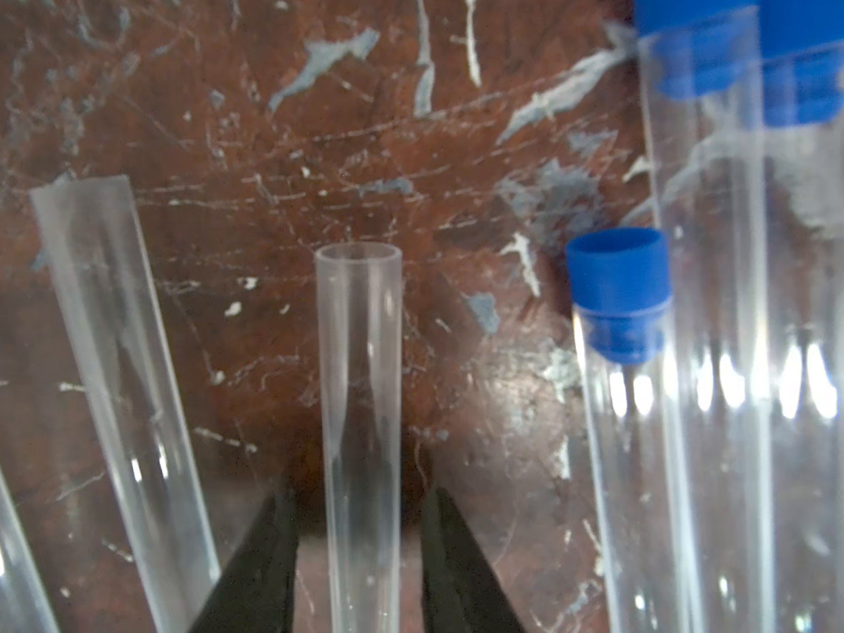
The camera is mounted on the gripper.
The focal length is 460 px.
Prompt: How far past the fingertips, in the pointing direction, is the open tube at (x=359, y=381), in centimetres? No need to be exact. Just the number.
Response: 1

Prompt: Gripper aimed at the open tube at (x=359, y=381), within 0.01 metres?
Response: Nope.

